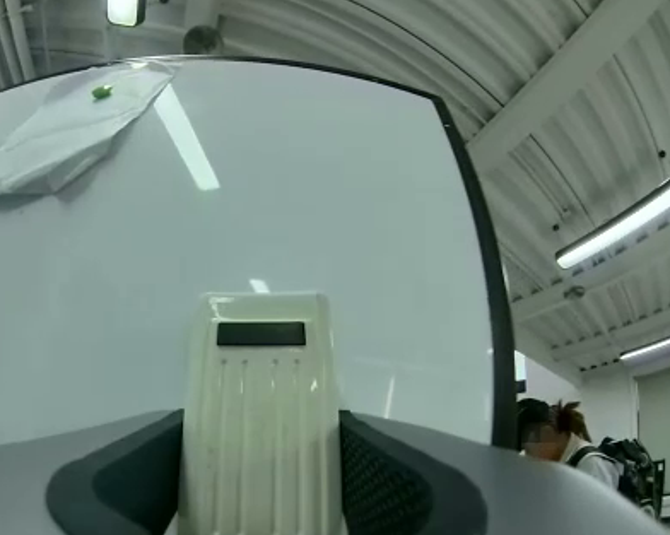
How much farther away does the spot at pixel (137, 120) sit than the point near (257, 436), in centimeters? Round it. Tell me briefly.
Something like 12 centimetres.
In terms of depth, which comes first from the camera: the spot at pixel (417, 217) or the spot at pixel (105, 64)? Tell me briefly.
I'd say the spot at pixel (417, 217).
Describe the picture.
A gripper faces a large, dark-framed whiteboard with a crumpled white sheet and a small green object at its upper left, while a person with a backpack is at the lower right.
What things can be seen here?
whiteboard, white plastic sheet or bag, small green object, ceiling lights, person with a backpack, gripper
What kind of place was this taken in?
It is an indoor room with a white ribbed ceiling and long strip lights.
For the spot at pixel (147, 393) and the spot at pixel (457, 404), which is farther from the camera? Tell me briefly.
It's the spot at pixel (457, 404).
